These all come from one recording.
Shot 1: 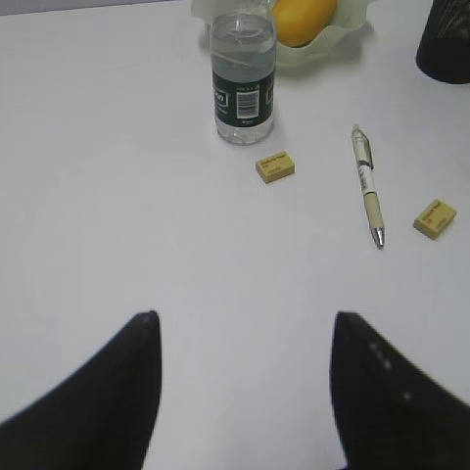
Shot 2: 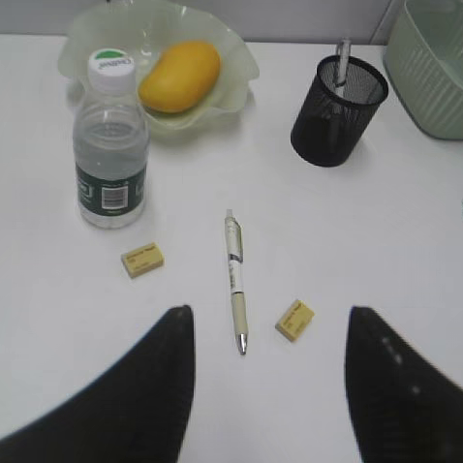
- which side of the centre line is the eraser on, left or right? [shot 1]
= right
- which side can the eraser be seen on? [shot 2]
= left
